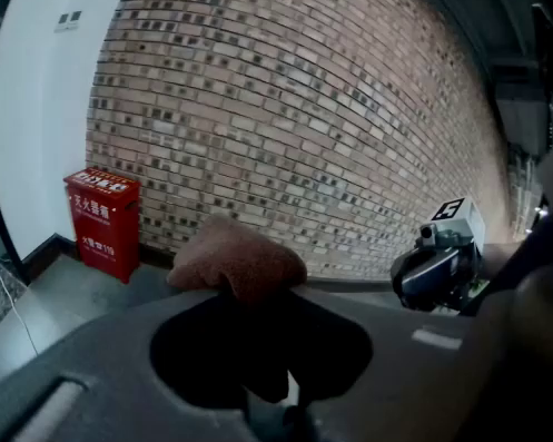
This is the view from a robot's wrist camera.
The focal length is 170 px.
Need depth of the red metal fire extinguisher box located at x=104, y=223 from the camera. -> 22.3 inches
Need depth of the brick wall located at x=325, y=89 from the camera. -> 26.6 inches
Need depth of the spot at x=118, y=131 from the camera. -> 21.9 inches
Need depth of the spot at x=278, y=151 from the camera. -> 31.4 inches
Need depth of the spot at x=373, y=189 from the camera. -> 40.6 inches
